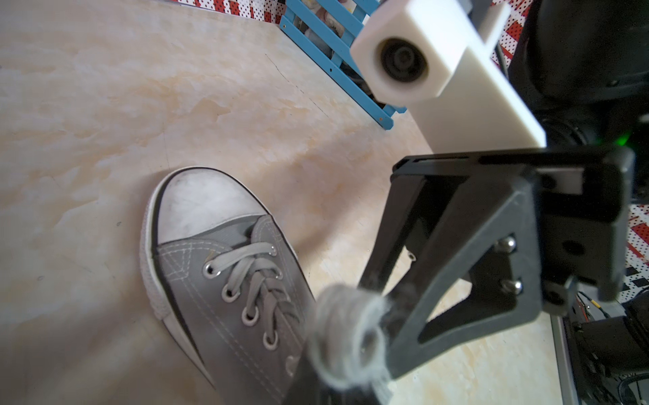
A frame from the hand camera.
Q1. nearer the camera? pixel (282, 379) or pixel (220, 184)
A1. Pixel (282, 379).

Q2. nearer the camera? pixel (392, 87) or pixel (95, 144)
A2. Pixel (392, 87).

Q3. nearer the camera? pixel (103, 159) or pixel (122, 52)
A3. Pixel (103, 159).

